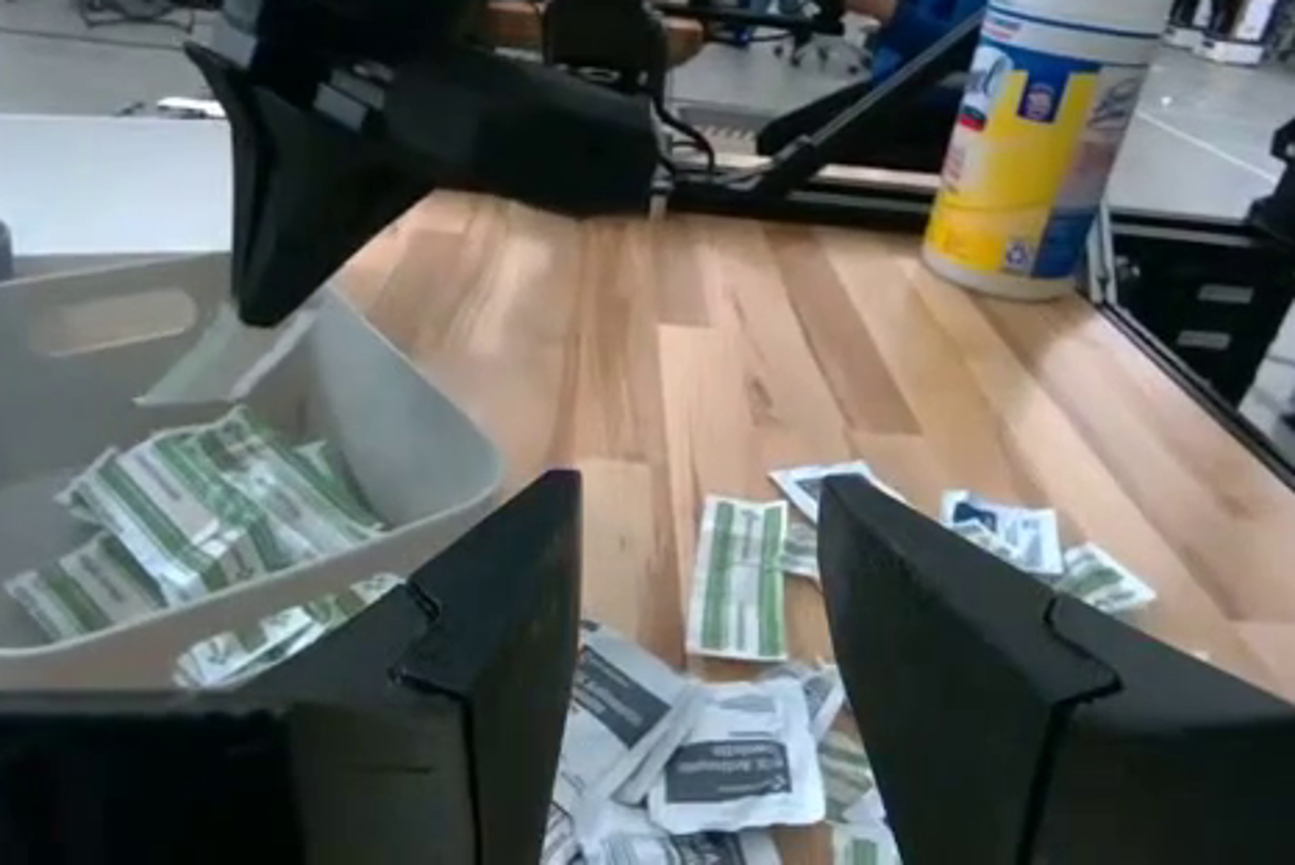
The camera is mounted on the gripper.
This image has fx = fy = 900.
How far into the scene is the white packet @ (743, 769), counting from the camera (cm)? about 27 centimeters
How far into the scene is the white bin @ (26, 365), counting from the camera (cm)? about 33 centimeters
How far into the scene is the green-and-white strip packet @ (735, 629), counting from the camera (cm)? about 32 centimeters
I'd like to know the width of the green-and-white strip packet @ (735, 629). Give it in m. about 0.03 meters
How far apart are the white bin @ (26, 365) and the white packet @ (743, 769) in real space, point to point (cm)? about 29 centimeters
